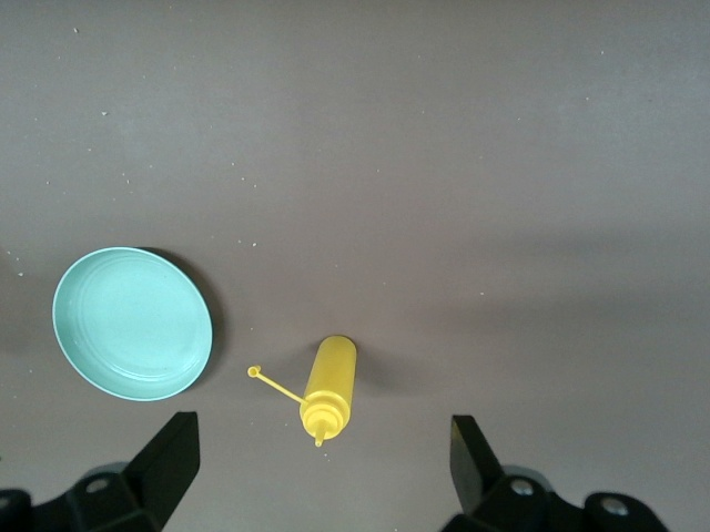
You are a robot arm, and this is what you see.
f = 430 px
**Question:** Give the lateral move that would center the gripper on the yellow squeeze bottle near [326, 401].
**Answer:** Left: 0.016 m

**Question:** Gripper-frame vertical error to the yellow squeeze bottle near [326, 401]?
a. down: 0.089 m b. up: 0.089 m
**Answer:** a. down: 0.089 m

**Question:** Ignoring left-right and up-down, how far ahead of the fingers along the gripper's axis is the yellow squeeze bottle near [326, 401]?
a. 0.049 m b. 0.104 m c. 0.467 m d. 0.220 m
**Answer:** d. 0.220 m

